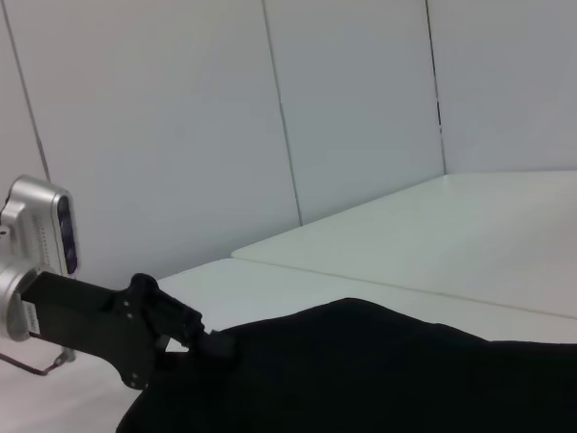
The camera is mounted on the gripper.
The spot at column 480, row 271 — depth? [cm] Number only.
62.7
What's the camera depth reading for the spot at column 331, row 144? [cm] Number only.
105.4
Any idea how far the spot at column 480, row 271 is from the spot at column 241, row 137? [cm] Number only.
47.1
Quick one: how much further out is the spot at column 499, row 239 than the spot at column 22, row 355? [cm] Number only.
10.2
Work out how far the spot at column 499, row 239 is from the spot at column 331, row 144. [cm] Number only.
40.6
distance from camera to the spot at column 181, row 169? [cm] Number only.
90.4
I'd like the distance from the camera to the spot at column 503, row 78. [cm] Number only.
108.3
